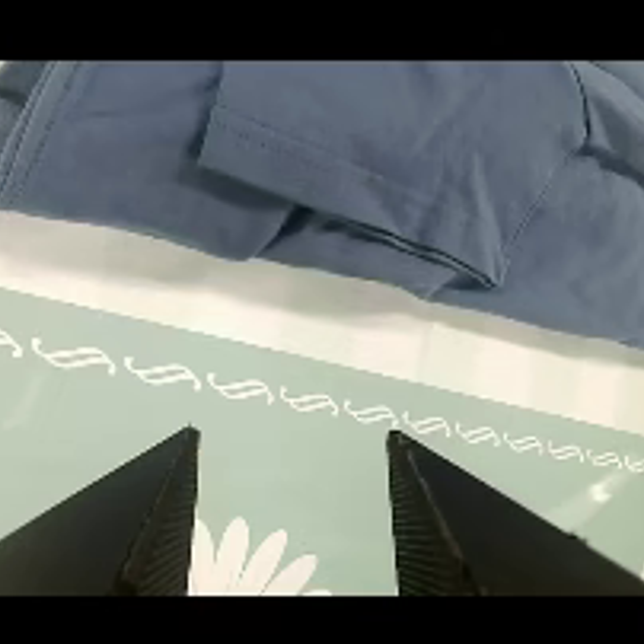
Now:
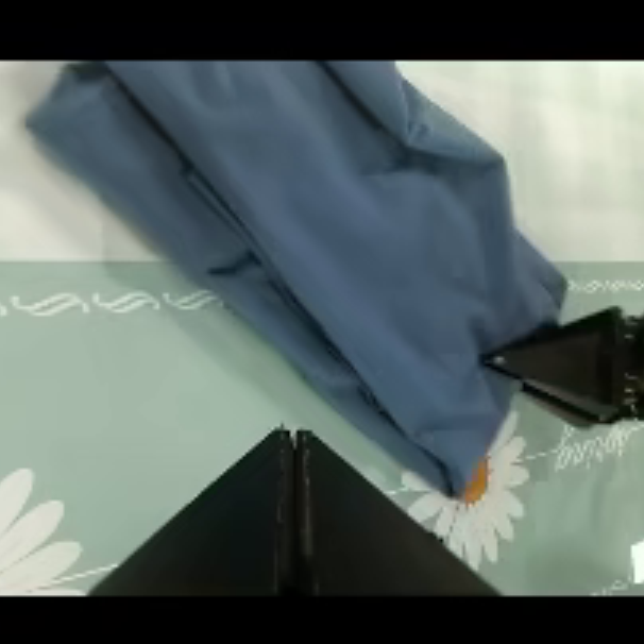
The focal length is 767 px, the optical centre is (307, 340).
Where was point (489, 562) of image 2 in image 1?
out of view
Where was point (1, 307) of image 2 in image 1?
[337, 409]
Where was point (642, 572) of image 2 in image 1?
out of view
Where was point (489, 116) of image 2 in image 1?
out of view
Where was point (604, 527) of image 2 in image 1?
out of view
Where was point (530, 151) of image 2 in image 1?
out of view
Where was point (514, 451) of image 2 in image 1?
out of view
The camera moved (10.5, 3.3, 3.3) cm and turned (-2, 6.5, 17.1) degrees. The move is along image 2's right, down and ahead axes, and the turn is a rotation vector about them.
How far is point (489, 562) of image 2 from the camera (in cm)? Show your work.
Match in image 1: out of view, so can't triangulate
Depth by eye ≈ 48.0 cm
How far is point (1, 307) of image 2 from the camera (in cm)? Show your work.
Match in image 1: (337, 409)
Lens distortion: small
Corrected for the turn = (337, 409) rotated by (2, -6.5, -17.1) degrees = (266, 384)
Shift in x = 266 - 1 = 265 px
Pixels from centre = 266 - 307 = -41 px
Depth = (focal length * move right - pixels from centre * move ahead) / shift = (767 * 10.5 - (-41) * 3.3) / 265 = (8053.5 - (-135.3)) / 265 = 8188.8 / 265 = 30.9 cm
